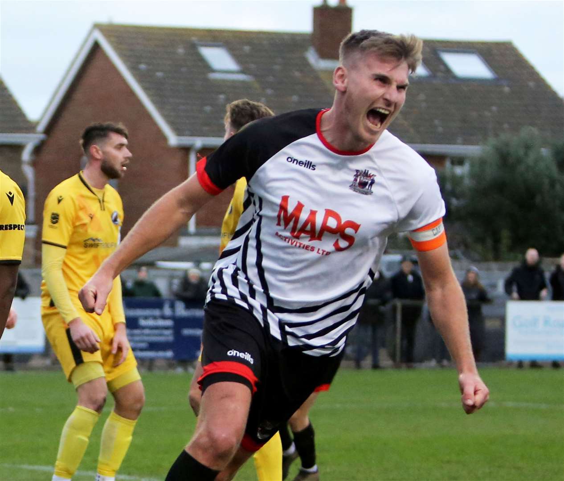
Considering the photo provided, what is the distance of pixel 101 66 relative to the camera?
124ft

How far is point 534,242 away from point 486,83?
8717 millimetres

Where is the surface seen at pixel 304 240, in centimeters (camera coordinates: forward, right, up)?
(513, 10, 0)

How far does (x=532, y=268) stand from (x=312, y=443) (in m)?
14.6

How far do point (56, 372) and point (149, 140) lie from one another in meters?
16.5

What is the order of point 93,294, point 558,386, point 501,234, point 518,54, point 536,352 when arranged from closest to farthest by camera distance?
point 93,294 → point 558,386 → point 536,352 → point 501,234 → point 518,54

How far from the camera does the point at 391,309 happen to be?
71.1 feet

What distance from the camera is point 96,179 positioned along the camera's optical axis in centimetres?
809

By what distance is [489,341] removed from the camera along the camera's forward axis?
22.3 m

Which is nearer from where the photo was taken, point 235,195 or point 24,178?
point 235,195

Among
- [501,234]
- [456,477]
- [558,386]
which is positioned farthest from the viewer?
[501,234]

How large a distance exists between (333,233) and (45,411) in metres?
9.26

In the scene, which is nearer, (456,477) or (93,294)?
(93,294)

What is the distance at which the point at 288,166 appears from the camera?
5.18m

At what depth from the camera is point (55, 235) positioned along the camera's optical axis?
7.71 meters

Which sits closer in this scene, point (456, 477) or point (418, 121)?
point (456, 477)

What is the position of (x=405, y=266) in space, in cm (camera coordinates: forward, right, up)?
(2142, 222, -48)

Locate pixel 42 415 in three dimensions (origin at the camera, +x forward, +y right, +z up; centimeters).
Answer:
(1325, -267, -195)

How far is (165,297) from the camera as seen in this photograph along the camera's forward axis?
2275 centimetres

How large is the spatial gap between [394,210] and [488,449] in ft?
19.1

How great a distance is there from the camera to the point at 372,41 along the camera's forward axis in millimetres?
5102

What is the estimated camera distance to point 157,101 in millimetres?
35531

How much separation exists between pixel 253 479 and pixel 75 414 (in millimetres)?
1844
